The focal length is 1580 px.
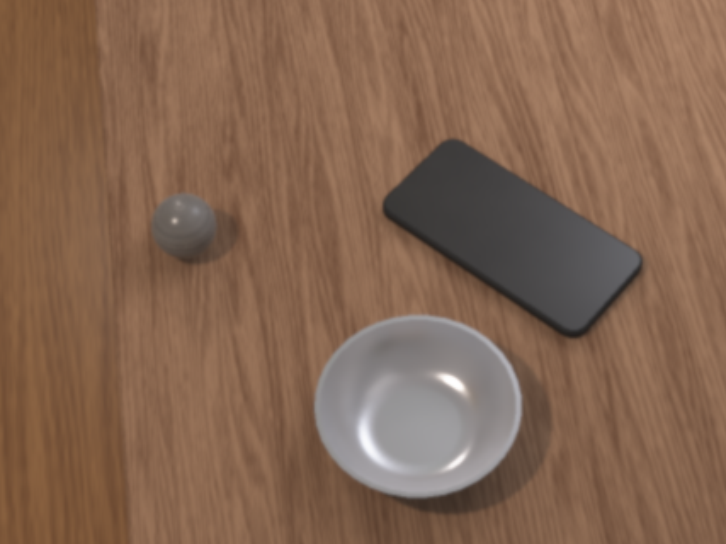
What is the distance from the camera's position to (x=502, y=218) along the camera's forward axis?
1.008m

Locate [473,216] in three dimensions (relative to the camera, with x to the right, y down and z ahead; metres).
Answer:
(0.070, -0.035, 1.010)

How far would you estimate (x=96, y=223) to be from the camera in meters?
1.800

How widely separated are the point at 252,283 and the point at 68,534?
0.680 metres

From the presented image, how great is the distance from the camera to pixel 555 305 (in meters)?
0.970

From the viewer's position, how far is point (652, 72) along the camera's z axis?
1.082 m

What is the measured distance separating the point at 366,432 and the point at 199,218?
6.76 inches

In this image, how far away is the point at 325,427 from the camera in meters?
0.908

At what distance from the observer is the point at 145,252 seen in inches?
39.92

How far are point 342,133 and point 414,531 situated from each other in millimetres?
293

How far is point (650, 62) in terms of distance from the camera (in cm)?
108.7

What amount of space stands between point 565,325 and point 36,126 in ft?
3.521

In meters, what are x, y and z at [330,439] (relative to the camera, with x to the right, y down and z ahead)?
(-0.018, 0.095, 0.905)

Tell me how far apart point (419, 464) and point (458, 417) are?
3.9 cm

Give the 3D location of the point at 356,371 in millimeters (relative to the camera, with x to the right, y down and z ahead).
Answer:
(-4, 59, 940)

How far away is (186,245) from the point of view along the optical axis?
0.983 meters

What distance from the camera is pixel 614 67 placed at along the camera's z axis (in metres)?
1.086
